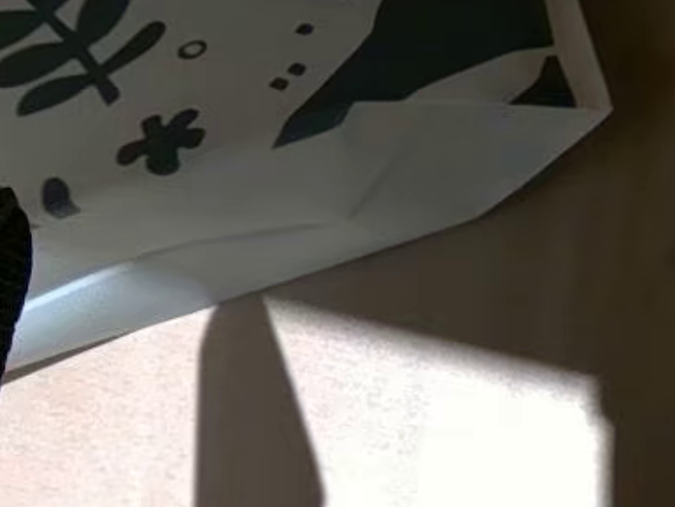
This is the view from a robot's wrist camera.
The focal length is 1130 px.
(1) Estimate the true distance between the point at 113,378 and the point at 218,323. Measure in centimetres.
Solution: 2.1
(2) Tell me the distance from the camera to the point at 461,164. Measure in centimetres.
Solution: 17.3
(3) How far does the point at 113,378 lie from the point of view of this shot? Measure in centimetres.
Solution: 18.9
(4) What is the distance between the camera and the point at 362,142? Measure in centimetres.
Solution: 17.6
